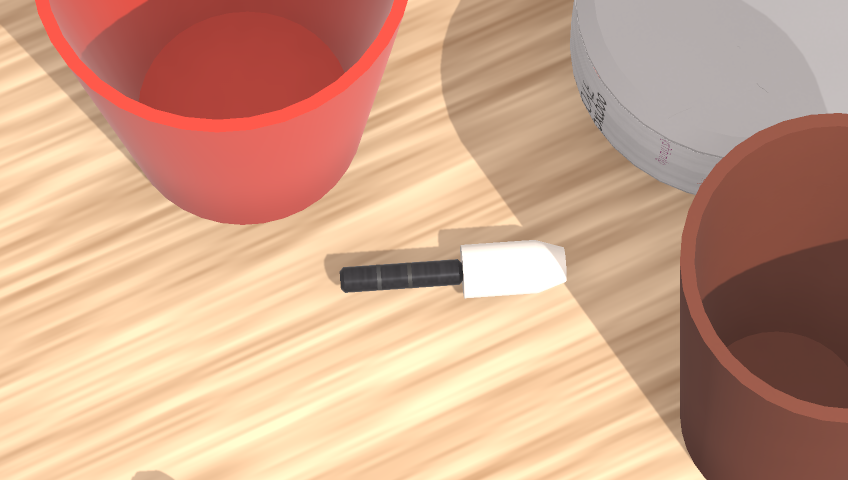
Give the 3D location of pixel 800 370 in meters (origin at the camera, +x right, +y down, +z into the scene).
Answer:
(0.091, 0.032, 0.648)

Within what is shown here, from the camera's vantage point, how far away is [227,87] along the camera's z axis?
2.211 ft

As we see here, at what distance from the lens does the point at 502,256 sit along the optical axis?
648mm

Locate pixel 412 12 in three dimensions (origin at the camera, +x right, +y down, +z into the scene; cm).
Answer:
(-0.3, -5.8, 68.6)

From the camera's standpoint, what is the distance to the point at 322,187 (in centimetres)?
65.7

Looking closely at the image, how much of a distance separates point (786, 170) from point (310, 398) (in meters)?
0.140

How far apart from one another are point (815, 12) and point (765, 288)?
0.233 feet

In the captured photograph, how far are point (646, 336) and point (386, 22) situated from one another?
11.7cm

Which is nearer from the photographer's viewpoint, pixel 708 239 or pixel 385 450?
pixel 708 239

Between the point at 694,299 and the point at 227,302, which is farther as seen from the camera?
the point at 227,302

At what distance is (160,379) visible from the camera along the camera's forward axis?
2.135ft

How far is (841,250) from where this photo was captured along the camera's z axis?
608mm

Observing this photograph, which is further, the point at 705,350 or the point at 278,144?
the point at 278,144

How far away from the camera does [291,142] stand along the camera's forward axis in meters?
0.598

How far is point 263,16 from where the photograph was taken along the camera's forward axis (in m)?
0.681

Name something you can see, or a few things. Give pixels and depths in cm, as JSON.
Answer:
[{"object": "cup", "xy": [229, 82], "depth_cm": 67.4}]

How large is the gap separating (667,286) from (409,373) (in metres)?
0.068

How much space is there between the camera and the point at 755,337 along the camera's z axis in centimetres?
65.1
